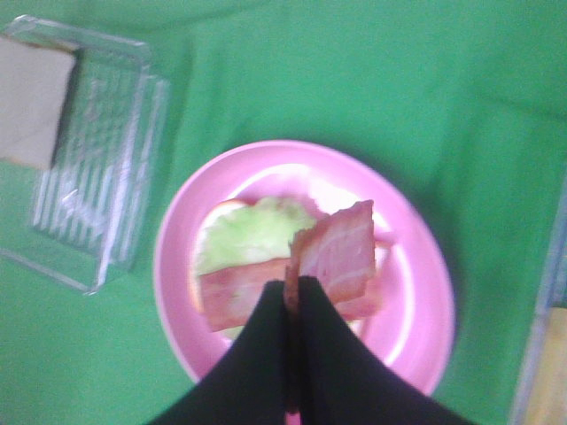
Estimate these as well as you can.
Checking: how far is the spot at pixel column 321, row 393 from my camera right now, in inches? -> 2.7
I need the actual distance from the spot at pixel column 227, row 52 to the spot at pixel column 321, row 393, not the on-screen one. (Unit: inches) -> 12.2
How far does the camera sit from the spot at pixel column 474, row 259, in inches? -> 11.4
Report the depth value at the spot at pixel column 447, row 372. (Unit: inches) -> 11.7
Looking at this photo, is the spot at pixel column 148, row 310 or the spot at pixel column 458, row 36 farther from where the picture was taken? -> spot at pixel column 148, row 310
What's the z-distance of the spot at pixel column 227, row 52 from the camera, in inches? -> 13.4
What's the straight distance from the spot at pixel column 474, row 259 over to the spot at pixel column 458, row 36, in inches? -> 5.7
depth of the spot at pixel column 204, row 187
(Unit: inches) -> 13.0
